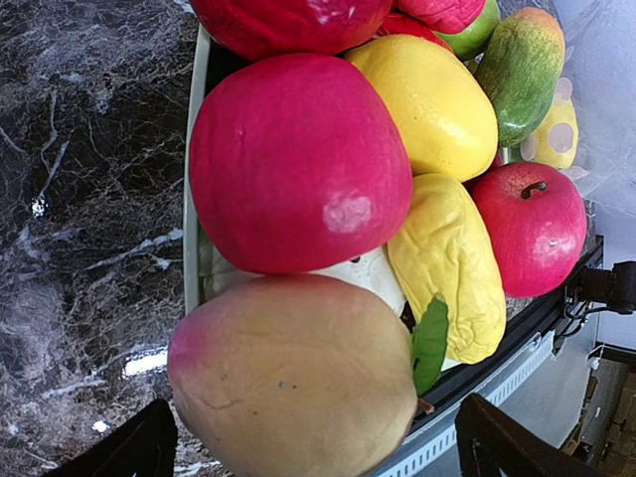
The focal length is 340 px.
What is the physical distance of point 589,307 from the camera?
1.694 ft

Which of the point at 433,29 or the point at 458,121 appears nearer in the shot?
the point at 458,121

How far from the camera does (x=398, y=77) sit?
118mm

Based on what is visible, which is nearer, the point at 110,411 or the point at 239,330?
the point at 239,330

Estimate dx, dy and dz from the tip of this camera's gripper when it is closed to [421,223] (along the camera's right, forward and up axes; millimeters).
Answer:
(42, 38, 61)

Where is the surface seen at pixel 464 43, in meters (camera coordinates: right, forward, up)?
(0.102, 0.182, 0.129)

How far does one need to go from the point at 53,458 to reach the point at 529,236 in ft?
1.054

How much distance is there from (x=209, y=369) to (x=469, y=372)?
1.140 ft

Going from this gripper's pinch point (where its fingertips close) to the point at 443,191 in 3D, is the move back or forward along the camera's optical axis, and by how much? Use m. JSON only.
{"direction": "forward", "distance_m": 0.033}

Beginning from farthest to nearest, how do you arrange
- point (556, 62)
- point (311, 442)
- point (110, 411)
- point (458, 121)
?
1. point (110, 411)
2. point (556, 62)
3. point (458, 121)
4. point (311, 442)

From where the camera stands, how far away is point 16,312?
0.147 m

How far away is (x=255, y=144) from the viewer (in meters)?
0.082

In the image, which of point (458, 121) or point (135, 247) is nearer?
point (458, 121)

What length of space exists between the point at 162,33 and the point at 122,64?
3.3 centimetres

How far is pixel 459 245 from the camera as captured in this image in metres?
0.129

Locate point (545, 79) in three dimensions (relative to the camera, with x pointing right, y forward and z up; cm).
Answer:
(13.7, 15.0, 9.3)

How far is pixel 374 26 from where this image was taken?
0.102 m

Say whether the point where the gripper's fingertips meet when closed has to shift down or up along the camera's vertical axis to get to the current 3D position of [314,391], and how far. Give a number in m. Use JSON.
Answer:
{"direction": "up", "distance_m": 0.017}

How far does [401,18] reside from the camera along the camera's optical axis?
6.00 inches

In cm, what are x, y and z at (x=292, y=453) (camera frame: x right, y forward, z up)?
(-0.4, 7.2, -5.2)

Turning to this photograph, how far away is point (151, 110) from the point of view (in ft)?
0.591

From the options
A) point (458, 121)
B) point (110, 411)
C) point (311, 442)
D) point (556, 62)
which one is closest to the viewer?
point (311, 442)

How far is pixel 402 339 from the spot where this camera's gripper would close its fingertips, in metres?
0.036

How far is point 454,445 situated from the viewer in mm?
342

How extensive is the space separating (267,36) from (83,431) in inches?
9.59

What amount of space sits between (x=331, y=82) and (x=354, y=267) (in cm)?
8.9

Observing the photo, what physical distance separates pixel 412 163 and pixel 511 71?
0.097 meters
